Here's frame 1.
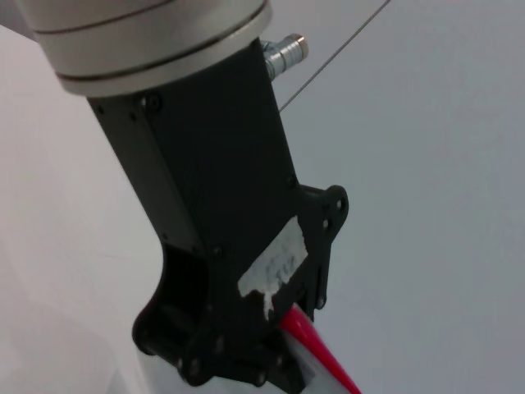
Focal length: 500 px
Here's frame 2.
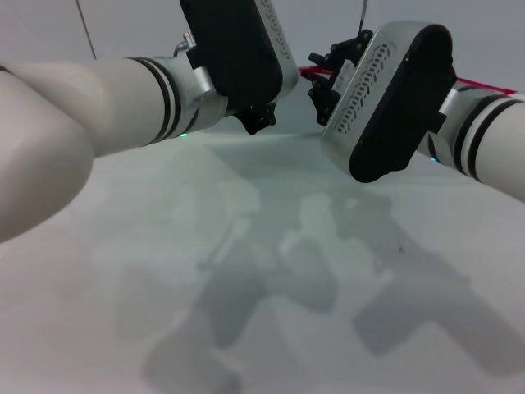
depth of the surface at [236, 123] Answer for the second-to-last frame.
approximately 3.4 inches
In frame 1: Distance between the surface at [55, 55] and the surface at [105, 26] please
approximately 0.4 inches
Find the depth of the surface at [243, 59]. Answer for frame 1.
approximately 3.3 inches
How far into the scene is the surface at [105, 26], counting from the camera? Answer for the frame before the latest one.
approximately 2.7 inches
